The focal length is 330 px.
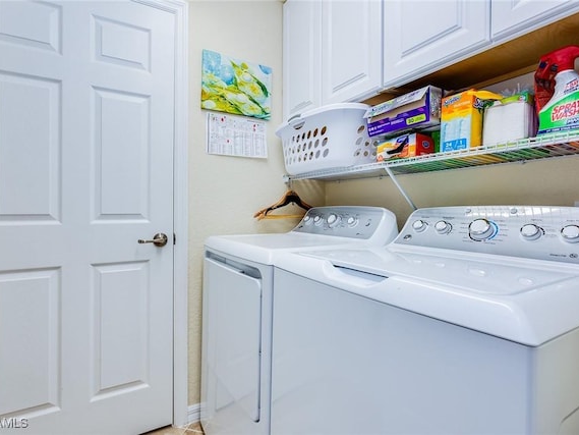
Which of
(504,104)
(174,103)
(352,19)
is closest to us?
(504,104)

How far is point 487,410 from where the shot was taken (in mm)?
524

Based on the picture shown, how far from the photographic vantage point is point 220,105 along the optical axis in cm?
183

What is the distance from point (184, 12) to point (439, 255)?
1703 millimetres

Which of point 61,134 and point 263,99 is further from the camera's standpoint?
point 263,99

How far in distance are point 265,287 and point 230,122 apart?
1.10m

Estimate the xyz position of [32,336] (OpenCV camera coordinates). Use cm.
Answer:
(-111, 52, 142)

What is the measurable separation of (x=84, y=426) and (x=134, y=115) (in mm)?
1486

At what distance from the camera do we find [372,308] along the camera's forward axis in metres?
0.71

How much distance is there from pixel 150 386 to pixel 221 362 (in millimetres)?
523

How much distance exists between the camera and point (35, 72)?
1415 mm

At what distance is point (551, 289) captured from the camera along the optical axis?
0.59 meters

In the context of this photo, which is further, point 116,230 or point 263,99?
point 263,99

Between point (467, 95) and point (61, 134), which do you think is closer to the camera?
point (467, 95)

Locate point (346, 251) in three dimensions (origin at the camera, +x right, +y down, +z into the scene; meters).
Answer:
(0.20, 0.12, 1.19)

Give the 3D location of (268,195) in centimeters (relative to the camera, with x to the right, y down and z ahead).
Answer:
(-13, -13, 201)

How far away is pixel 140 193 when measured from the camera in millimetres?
1646

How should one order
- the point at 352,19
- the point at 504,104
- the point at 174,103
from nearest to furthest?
the point at 504,104 → the point at 352,19 → the point at 174,103

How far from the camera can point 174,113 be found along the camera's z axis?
1.73 m

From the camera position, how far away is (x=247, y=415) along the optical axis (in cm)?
119

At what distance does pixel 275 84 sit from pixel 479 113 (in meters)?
1.26

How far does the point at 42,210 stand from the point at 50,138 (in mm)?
320

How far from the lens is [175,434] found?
1677 mm
